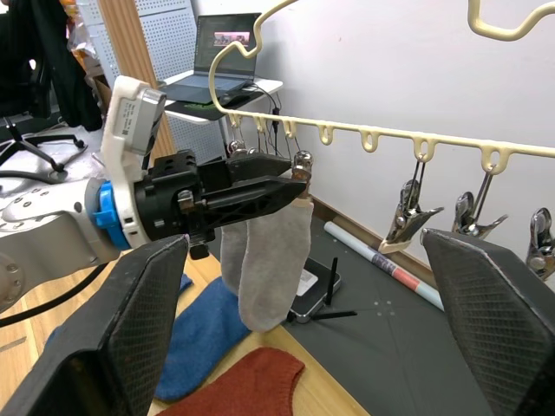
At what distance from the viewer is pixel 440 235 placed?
98 millimetres

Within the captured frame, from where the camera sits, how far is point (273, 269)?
0.332 meters

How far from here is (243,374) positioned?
342 millimetres

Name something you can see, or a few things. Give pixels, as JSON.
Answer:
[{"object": "open laptop", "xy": [206, 54]}]

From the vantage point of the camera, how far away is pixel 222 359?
1.196 ft

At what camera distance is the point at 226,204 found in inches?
8.26

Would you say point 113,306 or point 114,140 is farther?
point 114,140

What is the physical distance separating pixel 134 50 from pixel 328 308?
0.878 metres

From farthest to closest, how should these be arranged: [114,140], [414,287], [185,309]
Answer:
[414,287] → [185,309] → [114,140]

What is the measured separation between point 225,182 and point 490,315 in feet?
0.664

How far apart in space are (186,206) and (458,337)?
0.162 m

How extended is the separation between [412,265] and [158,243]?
117.3 cm

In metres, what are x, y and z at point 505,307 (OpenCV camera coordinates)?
(0.046, 0.021, 0.068)

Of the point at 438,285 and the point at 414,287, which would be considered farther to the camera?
the point at 414,287

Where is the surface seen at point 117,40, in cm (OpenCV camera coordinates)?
(-21.8, -22.5, 45.8)

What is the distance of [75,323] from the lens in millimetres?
62

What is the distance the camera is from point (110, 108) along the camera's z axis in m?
0.189

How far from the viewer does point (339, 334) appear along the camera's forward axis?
1002 millimetres
